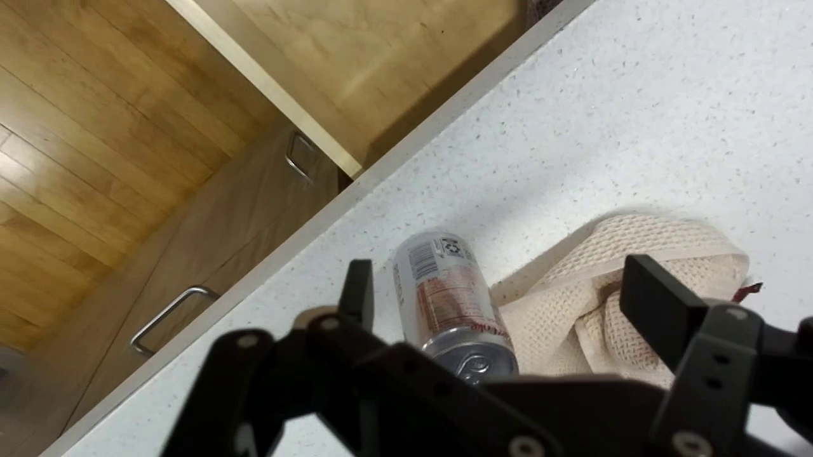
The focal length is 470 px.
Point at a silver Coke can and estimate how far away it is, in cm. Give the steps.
Pixel: (451, 299)
Opposite edges: (403, 331), (489, 293)
Size in pixels = √((489 − 403)² + (331 − 293)²) = 94 px
True size ≈ 5.2 cm
Distance from the camera = focal length × true size ÷ size in pixels = 470 × 5.2 ÷ 94 = 26.0 cm
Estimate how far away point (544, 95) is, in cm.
26.9
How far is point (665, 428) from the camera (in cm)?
7.4
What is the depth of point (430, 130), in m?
0.28
